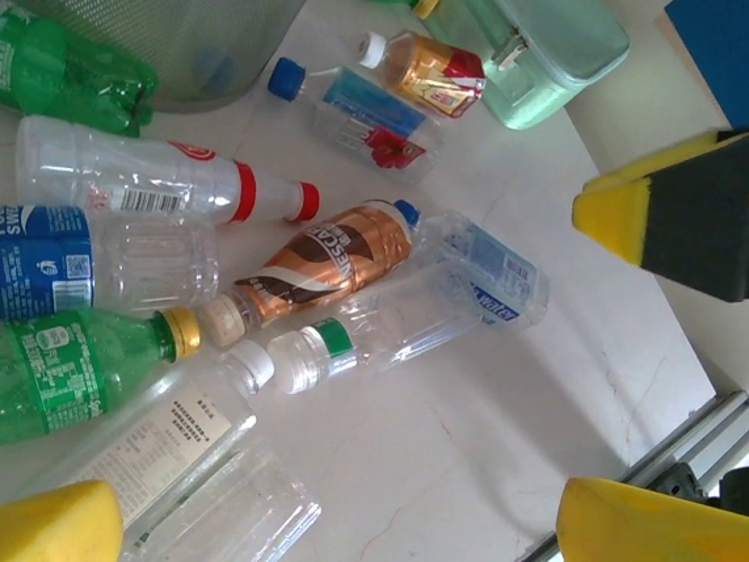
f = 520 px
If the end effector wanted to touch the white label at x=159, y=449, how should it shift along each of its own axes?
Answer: Left: 8.9 centimetres / down: 10.2 centimetres / forward: 13.4 centimetres.
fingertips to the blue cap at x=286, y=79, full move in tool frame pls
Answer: Left: 4.0 centimetres / up: 6.3 centimetres / forward: 39.7 centimetres.
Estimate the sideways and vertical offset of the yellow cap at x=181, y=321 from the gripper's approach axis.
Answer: Left: 9.0 centimetres / down: 6.3 centimetres.
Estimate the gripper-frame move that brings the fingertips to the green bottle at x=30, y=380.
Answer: Left: 14.4 centimetres / down: 6.0 centimetres / forward: 13.4 centimetres.
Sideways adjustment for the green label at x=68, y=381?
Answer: Left: 13.0 centimetres.
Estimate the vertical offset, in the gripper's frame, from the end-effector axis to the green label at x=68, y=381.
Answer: Down: 6.5 centimetres.
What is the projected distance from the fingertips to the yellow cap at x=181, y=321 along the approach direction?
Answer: ~20.2 centimetres.
